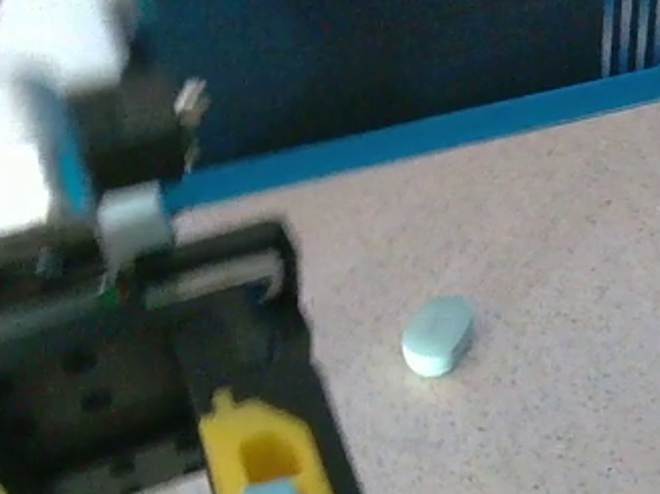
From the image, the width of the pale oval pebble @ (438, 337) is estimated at 4.8 centimetres.
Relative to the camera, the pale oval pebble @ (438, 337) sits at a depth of 53.5 centimetres.
